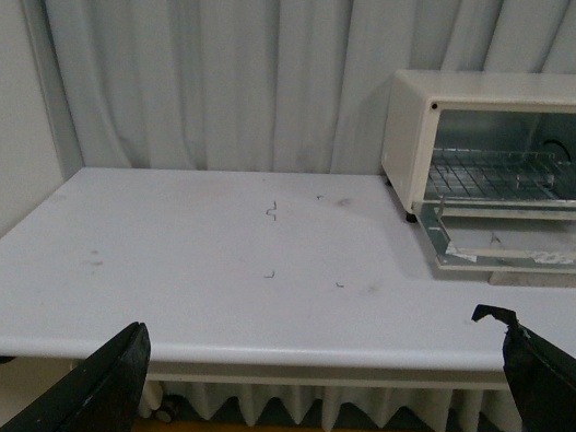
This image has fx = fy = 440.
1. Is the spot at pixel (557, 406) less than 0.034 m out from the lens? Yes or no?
No
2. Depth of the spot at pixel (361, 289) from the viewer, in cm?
Its depth is about 52.3 cm.
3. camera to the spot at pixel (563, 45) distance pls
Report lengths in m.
That's 0.715 m.
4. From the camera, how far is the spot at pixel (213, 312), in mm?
Looks like 482 mm.
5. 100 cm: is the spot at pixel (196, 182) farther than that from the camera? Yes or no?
No
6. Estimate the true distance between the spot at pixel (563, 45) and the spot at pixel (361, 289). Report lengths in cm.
That's roughly 54.1 cm.
